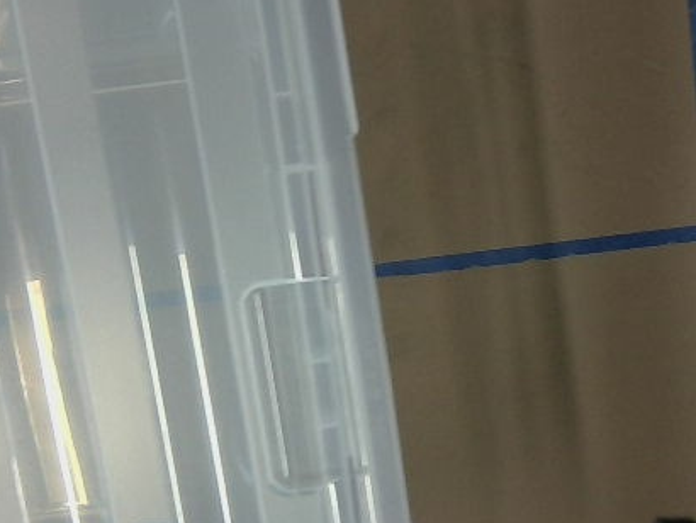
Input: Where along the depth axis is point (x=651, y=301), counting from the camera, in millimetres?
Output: 493 millimetres
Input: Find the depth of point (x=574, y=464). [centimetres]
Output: 50.6 centimetres
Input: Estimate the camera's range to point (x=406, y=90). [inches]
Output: 18.8 inches
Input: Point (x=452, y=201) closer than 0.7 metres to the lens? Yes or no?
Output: Yes
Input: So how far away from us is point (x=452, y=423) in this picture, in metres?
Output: 0.503 metres
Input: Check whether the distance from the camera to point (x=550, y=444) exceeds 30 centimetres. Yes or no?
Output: Yes
